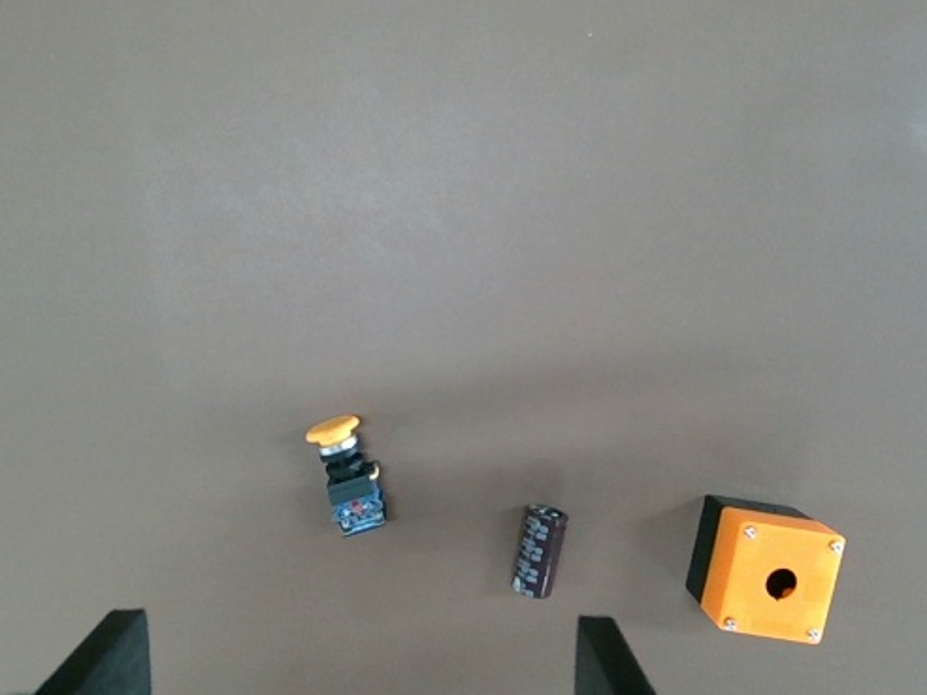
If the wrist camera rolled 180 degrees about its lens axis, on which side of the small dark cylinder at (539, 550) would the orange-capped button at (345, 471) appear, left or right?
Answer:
Right
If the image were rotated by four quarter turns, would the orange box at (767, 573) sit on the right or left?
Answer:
Right
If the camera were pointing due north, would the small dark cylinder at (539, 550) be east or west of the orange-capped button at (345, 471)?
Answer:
East
